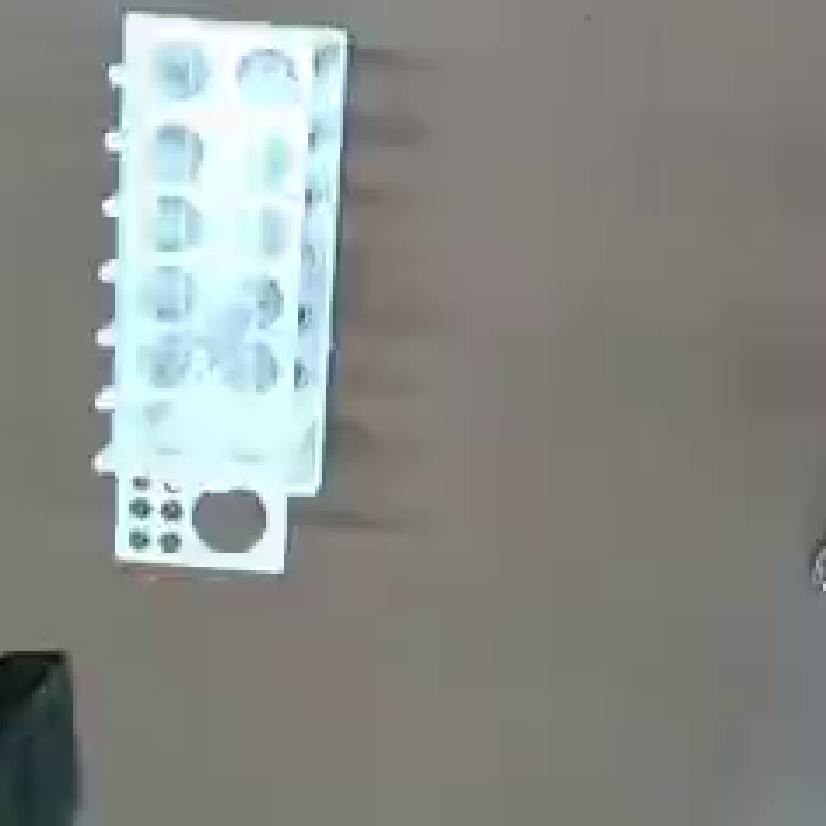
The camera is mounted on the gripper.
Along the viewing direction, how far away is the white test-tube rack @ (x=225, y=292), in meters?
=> The camera sees the white test-tube rack @ (x=225, y=292) at a depth of 0.540 m.
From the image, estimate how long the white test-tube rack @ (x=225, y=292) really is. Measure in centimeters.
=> The span of the white test-tube rack @ (x=225, y=292) along its longest direction is 22.3 cm.
